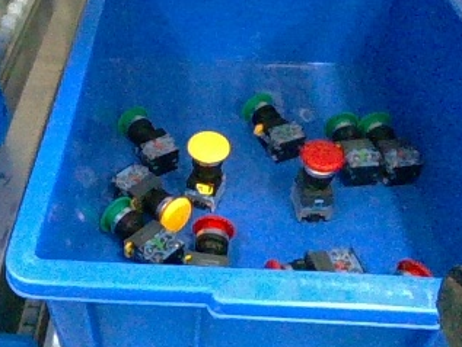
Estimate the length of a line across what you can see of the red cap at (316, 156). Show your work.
Physical size ≈ 3.9 cm
Opposite edges: (300, 156), (343, 156)
Size in pixels = 343 - 300 = 43 px
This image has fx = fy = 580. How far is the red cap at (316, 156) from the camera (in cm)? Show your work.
Depth = focal length * physical size / size in pixels = 580 * 3.9 / 43 = 52.6 cm
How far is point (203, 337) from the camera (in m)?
0.381
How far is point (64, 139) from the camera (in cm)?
41.2
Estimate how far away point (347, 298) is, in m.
0.310
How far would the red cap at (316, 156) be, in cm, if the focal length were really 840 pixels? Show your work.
Depth = focal length * physical size / size in pixels = 840 * 3.9 / 43 = 76.2 cm
